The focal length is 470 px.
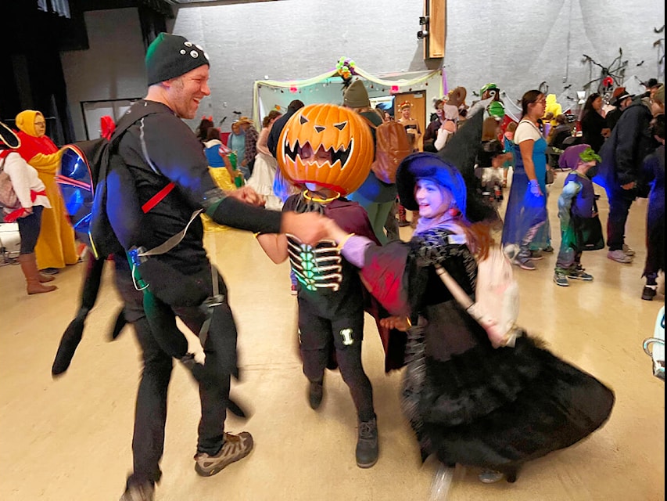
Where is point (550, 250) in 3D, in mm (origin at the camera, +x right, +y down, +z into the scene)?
(2166, 4, 4681)

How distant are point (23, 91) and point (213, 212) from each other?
534 centimetres

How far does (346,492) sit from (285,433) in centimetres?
47

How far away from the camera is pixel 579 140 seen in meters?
6.03

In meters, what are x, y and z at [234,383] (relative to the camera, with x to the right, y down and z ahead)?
(-0.53, 0.70, 2.47)

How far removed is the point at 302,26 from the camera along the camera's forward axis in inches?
362

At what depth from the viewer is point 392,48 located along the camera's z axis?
990 cm

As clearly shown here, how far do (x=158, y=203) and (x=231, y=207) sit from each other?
293 mm

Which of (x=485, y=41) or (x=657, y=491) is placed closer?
(x=657, y=491)

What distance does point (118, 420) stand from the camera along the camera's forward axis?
7.59ft

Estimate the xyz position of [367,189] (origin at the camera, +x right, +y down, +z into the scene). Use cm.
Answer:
(24, -42, 322)

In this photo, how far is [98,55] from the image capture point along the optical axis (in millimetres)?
3140

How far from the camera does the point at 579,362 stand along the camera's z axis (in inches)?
103

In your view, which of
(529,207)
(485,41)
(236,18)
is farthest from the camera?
(485,41)

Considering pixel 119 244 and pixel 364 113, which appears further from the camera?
pixel 364 113

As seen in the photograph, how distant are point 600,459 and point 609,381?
0.63 metres

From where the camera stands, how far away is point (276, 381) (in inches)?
103

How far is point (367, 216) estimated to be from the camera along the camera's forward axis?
195 cm

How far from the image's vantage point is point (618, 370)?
2.51 meters

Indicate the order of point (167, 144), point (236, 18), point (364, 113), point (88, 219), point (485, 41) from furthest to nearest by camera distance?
point (485, 41) > point (236, 18) > point (364, 113) > point (88, 219) > point (167, 144)

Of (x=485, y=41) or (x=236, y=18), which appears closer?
(x=236, y=18)

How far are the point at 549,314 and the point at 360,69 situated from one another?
7.84 metres

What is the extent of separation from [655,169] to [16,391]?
13.8 ft
